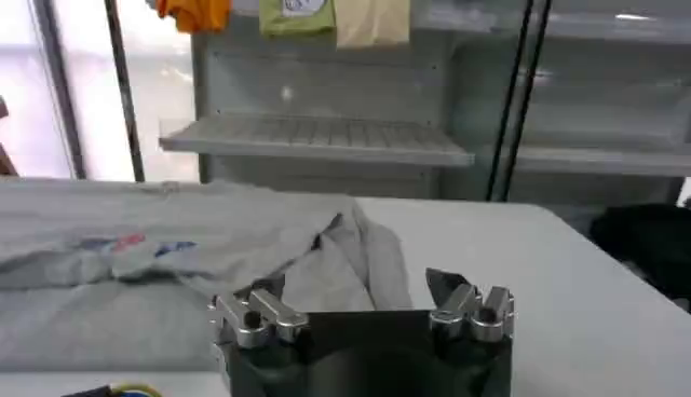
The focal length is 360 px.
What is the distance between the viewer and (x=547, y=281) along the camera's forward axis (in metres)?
0.337

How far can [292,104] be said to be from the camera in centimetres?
133.0

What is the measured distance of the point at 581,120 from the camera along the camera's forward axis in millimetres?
1375

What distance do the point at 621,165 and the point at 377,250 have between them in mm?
1057

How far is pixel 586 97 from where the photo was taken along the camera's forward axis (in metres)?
1.346

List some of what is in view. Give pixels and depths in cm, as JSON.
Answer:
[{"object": "grey shirt", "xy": [163, 270], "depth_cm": 31.1}]

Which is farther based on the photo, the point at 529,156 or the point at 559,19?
the point at 529,156

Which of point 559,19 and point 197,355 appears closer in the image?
point 197,355

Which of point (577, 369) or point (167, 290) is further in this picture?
point (167, 290)

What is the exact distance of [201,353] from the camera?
0.233 m

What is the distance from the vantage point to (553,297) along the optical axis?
313 mm

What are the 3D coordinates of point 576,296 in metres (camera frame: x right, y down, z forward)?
(0.202, 0.081, 0.317)

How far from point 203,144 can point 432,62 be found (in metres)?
0.835

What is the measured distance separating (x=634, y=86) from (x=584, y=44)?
10.50 inches

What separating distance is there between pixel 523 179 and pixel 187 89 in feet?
4.694

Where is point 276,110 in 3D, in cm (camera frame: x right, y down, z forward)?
(-27.2, -35.5, 133.7)

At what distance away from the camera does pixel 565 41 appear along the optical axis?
1.264m

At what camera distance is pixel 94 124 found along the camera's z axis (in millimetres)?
1602
